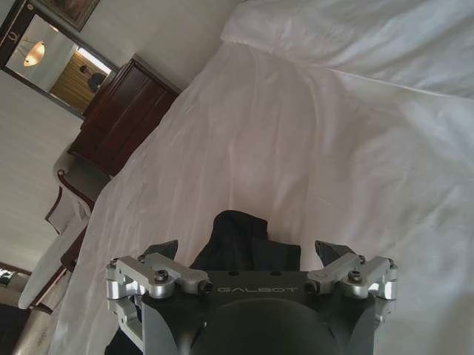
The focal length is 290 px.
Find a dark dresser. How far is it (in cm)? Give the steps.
Location: (127, 111)
Edge pixels: (86, 159), (155, 74)
Size in the image = √((155 - 86)² + (159 - 74)²) = 109 px
Physical size ≈ 112.9 cm
Depth = focal length × physical size / size in the image = 290 × 112.9 / 109 = 300.4 cm
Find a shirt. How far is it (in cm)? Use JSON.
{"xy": [248, 239], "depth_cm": 46.1}
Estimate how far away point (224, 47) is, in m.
1.38
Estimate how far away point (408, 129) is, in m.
0.35
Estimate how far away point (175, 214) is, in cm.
74.4
